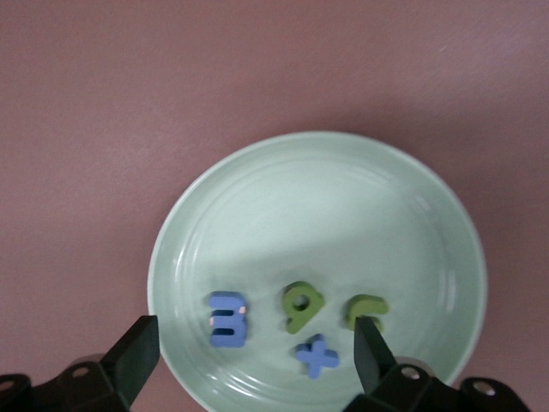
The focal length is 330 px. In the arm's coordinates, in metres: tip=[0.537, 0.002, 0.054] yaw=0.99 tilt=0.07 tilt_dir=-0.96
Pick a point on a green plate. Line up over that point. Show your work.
Green plate: pixel (343, 197)
Where the gripper would land: (263, 290)
Error right in the picture ≈ 0.052 m
Error up in the picture ≈ 0.061 m
Picture right, in the arm's axes = (cos(yaw), sin(yaw)) = (cos(0.99), sin(0.99)) = (0.549, 0.836)
Picture up, in the arm's axes = (-sin(yaw), cos(yaw)) = (-0.836, 0.549)
Move = error right × picture right + error up × picture up = 0.052 × (0.549, 0.836) + 0.061 × (-0.836, 0.549) = (-0.022, 0.077) m
New position = tip + move = (0.537, 0.002) + (-0.022, 0.077) = (0.515, 0.079) m
Length of the move = √((-0.022)² + 0.077²) = 0.080 m
Lined up to begin with (within 0.02 m)? 0.080 ≥ 0.02, so no
